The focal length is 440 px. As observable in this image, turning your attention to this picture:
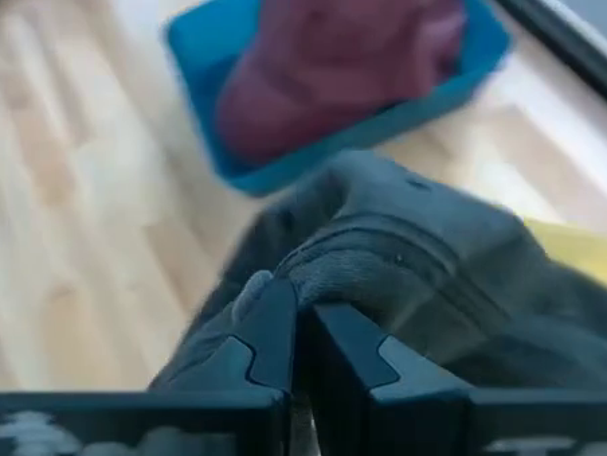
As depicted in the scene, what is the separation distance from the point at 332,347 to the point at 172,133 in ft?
1.358

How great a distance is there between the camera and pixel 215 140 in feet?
1.345

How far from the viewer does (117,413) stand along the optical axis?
33 mm

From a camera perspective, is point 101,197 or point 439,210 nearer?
point 439,210

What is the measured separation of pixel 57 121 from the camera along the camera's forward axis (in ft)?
1.550

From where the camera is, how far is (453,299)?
11.9 centimetres

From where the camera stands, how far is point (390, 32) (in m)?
0.311

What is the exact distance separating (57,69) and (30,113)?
0.063m

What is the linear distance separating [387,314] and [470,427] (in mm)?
62

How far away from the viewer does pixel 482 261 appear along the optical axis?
0.119m

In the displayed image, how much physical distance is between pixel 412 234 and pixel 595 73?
0.385 metres

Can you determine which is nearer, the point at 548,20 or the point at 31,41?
the point at 548,20

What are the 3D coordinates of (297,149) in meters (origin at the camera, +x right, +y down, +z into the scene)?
(-0.006, -0.065, 0.366)

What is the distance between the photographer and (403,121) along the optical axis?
389 millimetres

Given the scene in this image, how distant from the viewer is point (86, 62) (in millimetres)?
492

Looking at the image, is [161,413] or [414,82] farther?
[414,82]

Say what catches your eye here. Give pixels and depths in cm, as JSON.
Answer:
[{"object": "blue bin", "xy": [199, 50], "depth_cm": 45.1}, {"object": "dark grey hat", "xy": [426, 280], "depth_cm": 10.8}, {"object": "maroon hat", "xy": [333, 57], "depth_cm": 33.4}]

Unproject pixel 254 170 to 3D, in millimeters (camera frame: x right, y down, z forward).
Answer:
(-46, -53, 399)
